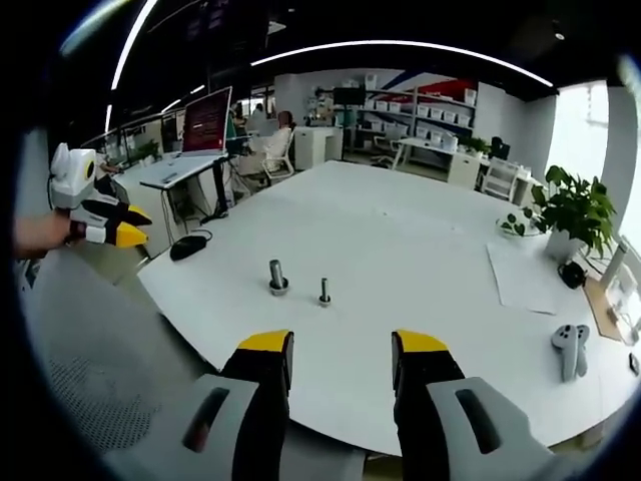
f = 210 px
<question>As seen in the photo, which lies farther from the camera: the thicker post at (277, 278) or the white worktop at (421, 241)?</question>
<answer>the white worktop</answer>
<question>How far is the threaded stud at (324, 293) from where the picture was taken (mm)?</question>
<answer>338mm</answer>
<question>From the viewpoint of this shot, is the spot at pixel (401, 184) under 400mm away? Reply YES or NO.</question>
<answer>NO</answer>
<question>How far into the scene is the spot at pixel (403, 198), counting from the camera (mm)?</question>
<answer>766mm</answer>
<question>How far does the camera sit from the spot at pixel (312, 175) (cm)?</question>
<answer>97.2cm</answer>
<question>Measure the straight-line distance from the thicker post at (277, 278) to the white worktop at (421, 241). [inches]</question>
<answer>14.9in</answer>
